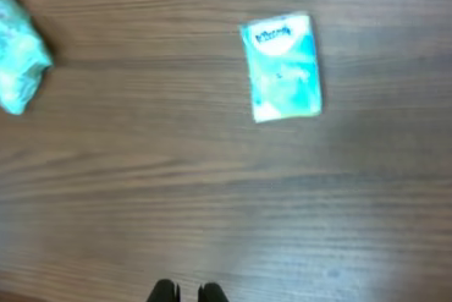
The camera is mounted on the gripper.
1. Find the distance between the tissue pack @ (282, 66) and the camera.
290 millimeters or so.
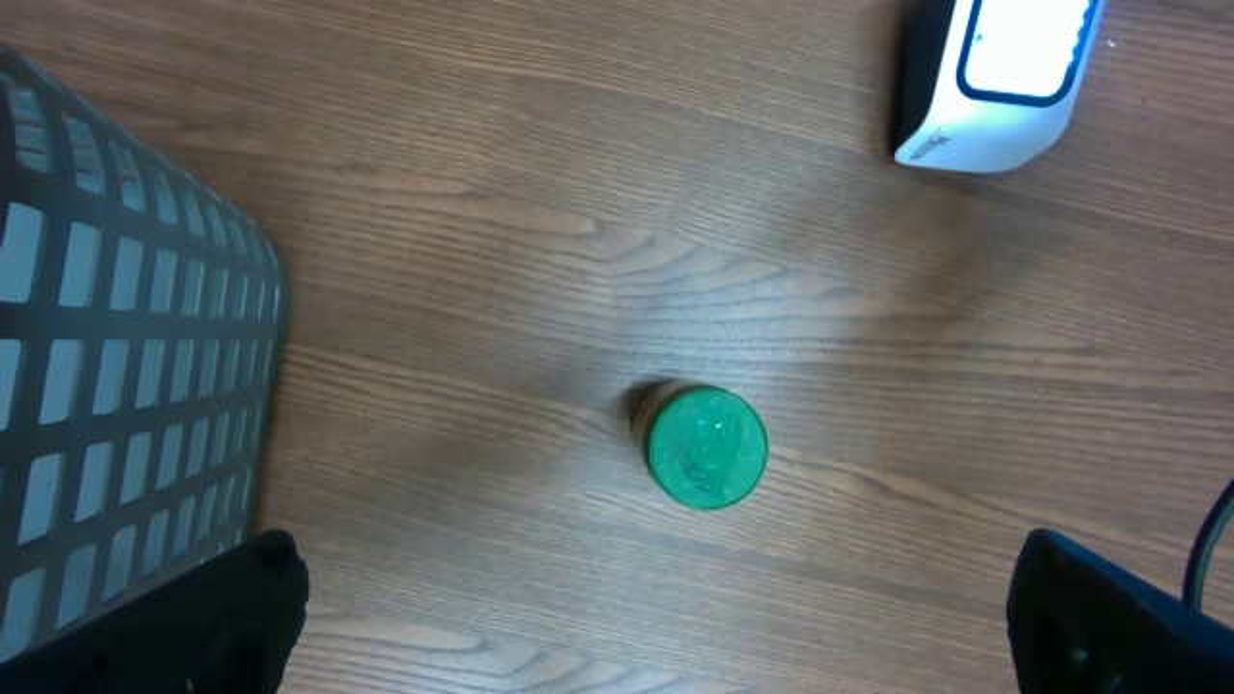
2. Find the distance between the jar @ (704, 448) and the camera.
334 millimeters or so.
